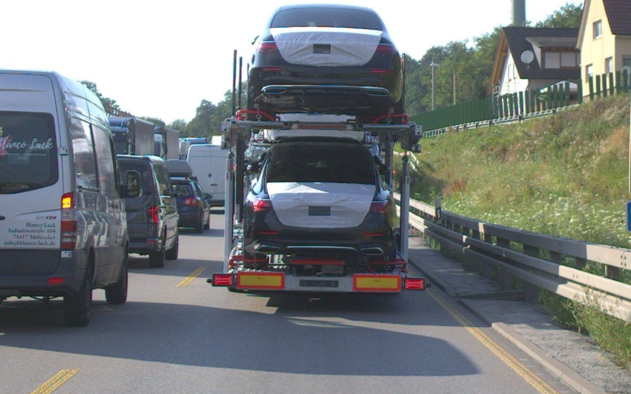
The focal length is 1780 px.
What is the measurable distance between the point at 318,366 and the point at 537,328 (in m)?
4.35

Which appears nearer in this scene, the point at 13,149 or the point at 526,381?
the point at 526,381

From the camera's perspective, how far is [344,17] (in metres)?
20.7

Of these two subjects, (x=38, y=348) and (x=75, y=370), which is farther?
(x=38, y=348)

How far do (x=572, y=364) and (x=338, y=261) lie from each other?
7.72m

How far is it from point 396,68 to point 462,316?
117 inches

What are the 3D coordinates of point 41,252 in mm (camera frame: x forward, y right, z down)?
(17188, -2641, 529)

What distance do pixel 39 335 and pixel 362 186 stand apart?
497 centimetres

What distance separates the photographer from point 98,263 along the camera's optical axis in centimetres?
1870

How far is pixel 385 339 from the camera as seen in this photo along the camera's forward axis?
57.8 feet

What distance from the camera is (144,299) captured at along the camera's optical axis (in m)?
22.9

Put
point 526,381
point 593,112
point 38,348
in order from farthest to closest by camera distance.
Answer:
point 593,112, point 38,348, point 526,381

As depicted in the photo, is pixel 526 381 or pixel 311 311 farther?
pixel 311 311

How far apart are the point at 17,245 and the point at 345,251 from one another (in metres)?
4.73

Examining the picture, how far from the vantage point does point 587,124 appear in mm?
79073

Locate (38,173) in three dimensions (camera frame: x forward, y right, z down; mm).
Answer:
(17176, -2675, -222)

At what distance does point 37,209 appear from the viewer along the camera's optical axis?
56.3 feet

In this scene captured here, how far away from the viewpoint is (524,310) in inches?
840

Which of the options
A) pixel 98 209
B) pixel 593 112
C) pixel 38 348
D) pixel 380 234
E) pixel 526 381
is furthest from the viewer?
pixel 593 112

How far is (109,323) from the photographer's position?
62.8ft

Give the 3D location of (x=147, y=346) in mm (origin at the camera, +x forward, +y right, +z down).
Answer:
(16528, -1558, 1378)

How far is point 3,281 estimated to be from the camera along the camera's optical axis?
1719cm

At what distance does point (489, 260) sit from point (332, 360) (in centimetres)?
1570
